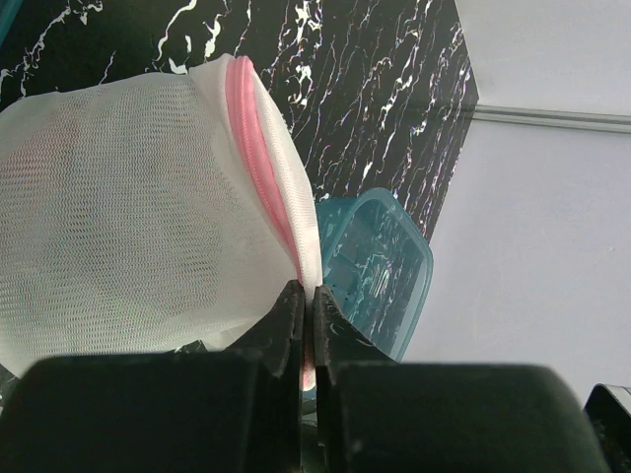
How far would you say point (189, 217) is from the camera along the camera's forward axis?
171mm

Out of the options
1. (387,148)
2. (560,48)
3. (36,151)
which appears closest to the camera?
(36,151)

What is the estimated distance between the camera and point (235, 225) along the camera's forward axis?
6.74 inches

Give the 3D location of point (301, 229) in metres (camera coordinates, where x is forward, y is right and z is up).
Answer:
(0.135, -0.006, 0.004)

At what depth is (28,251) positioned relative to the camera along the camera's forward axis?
155 mm

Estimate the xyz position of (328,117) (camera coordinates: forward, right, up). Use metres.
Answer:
(0.446, 0.014, 0.142)

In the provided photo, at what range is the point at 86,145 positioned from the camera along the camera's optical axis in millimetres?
166

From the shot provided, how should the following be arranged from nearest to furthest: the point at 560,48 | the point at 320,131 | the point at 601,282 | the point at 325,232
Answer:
1. the point at 325,232
2. the point at 320,131
3. the point at 560,48
4. the point at 601,282

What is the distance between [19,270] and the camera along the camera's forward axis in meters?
0.15

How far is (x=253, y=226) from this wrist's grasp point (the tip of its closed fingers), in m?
0.04

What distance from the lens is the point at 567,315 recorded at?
2.463 feet

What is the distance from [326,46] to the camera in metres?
0.41

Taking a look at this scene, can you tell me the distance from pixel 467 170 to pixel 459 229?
14.4 cm

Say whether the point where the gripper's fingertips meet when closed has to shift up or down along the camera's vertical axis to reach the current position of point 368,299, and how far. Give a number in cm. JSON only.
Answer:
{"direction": "down", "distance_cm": 8.3}

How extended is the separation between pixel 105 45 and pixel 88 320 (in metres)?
0.18

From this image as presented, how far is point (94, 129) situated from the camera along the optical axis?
16.9cm

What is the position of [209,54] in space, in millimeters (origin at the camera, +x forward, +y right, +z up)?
(300, -85, 146)

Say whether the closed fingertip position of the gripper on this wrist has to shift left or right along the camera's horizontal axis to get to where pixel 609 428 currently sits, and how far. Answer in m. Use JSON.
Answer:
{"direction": "right", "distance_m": 0.137}

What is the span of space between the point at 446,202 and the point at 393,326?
1.065 ft

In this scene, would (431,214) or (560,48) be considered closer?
(560,48)

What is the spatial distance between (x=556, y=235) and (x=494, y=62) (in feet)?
1.23

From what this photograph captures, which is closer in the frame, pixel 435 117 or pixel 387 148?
pixel 387 148

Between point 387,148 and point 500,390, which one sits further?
point 387,148

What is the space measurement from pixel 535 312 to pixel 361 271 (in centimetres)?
41.9

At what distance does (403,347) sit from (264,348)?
0.62 meters

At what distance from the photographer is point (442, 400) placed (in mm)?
31

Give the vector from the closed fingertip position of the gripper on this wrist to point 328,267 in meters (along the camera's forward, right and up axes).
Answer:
(0.384, 0.018, -0.019)
